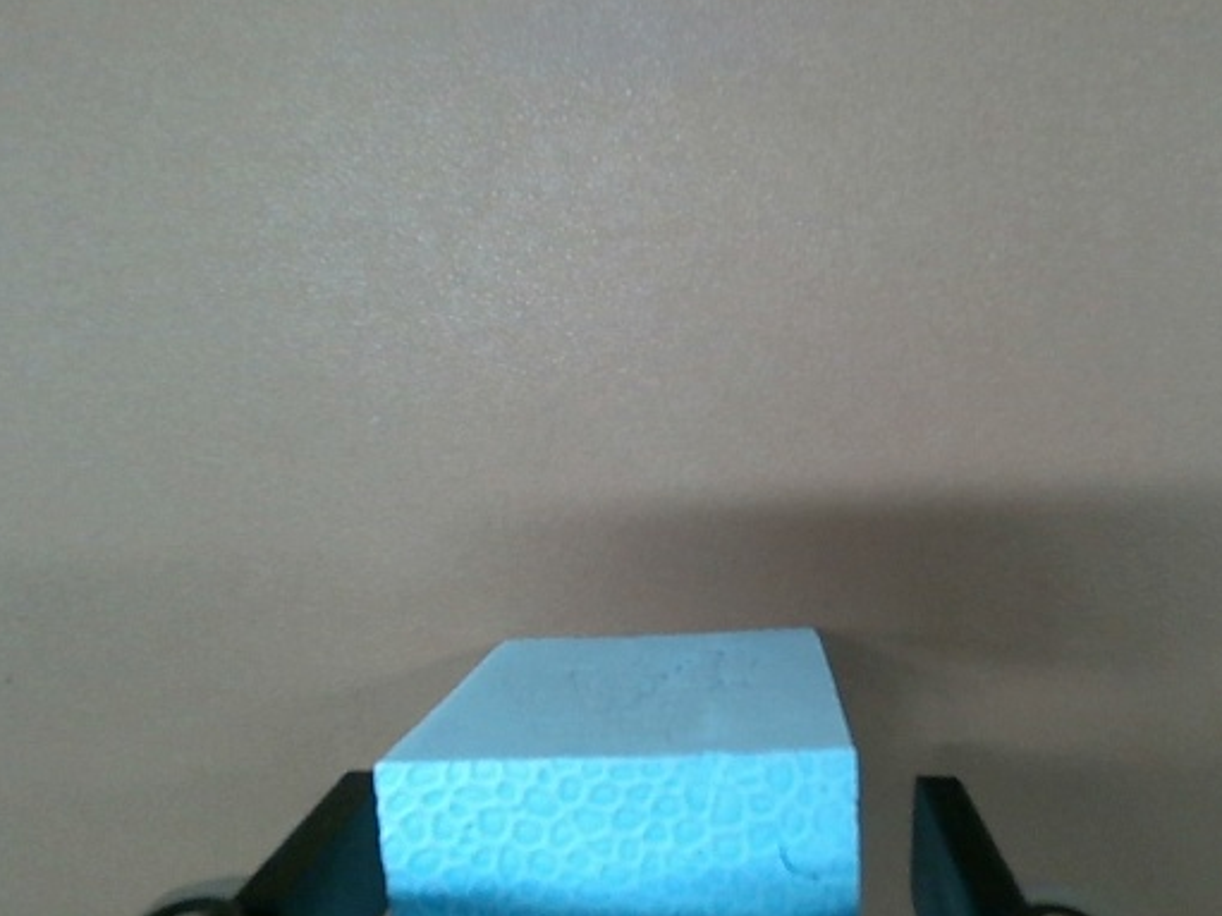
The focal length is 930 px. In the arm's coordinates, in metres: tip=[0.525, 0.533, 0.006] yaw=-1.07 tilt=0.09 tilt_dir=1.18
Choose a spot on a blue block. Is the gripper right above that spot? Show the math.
Blue block: at (625, 845)
Where the gripper would land: (662, 799)
Offset right in the picture ≈ 0.002 m
Offset up in the picture ≈ 0.016 m (as if seen from straight overhead; perspective puts the point's pixel below the landing spot)
Picture right, in the arm's axes = (cos(yaw), sin(yaw)) = (cos(-1.07), sin(-1.07)) = (0.480, -0.877)
Picture up, in the arm's axes = (-sin(yaw), cos(yaw)) = (0.877, 0.480)
Move = offset right × picture right + offset up × picture up = 0.002 × (0.480, -0.877) + 0.016 × (0.877, 0.480) = (0.015, 0.006) m
New position = tip + move = (0.525, 0.533) + (0.015, 0.006) = (0.540, 0.539) m
Distance to move = √(0.015² + 0.006²) = 0.016 m
Lined up (within 0.02 m)? 0.016 < 0.02, so yes
